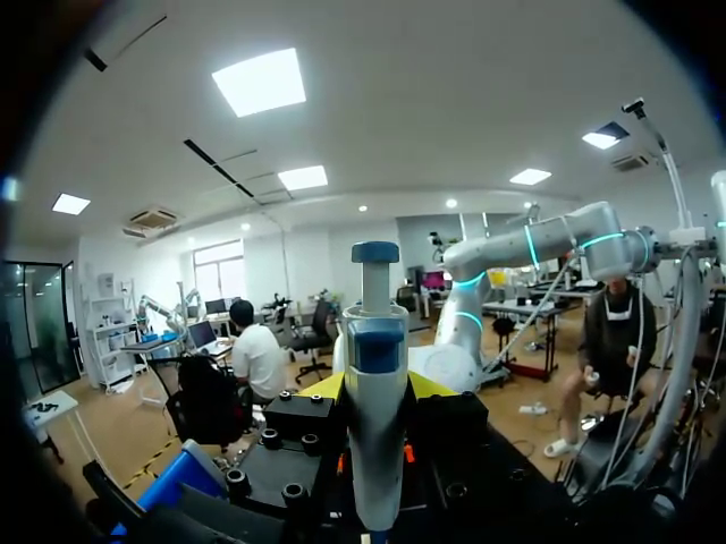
measured depth of point <433, 281> = 5.43 m
point <259, 160> depth estimate = 2.22 m
3D distance between point <259, 160> and point <551, 278> = 5.76 m
range to point <548, 304> = 2.00 m
